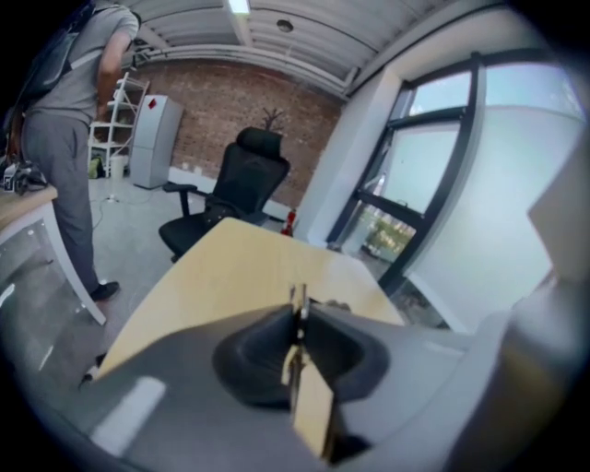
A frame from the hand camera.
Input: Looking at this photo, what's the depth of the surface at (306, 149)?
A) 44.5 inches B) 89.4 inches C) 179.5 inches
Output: B
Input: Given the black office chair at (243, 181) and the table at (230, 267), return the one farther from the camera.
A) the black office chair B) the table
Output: A
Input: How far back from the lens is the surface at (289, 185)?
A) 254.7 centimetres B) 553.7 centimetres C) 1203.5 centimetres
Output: A
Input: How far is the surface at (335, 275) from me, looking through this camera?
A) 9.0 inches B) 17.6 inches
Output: B
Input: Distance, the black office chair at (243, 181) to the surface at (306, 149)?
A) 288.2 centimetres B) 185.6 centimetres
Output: B
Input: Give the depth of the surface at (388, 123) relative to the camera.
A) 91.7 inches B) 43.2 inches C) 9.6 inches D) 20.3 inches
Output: B
